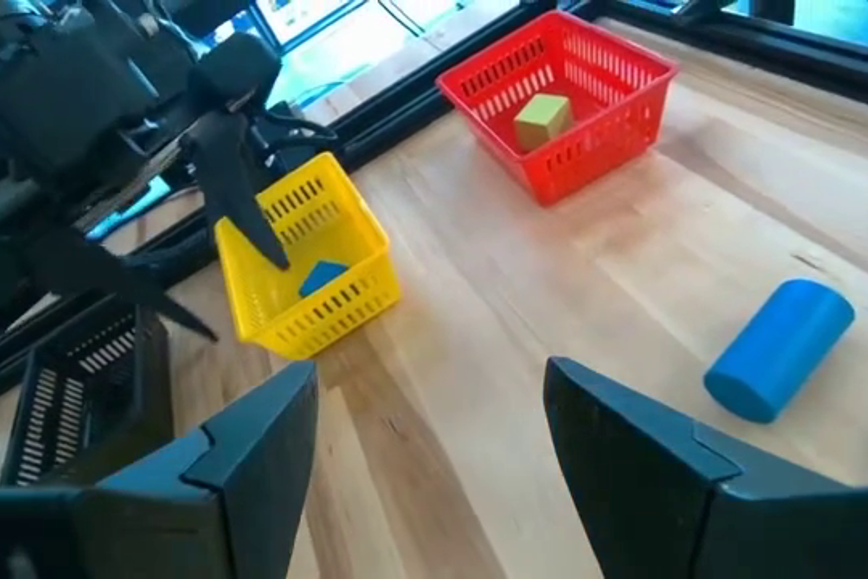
Q1. Based on this camera view, which vertical direction (down or up) decreases the gripper's distance from the red tray at pixel (561, 57)?
A. down
B. up
A1. B

Q2. As pictured, are the gripper fingers to the right or the left of the yellow tray at pixel (322, 219)?
A. right
B. left
A2. A

Q3. Compared to the red tray at pixel (561, 57), is the blue block at pixel (780, 348) down or up on screen?
A. up
B. down
A3. B

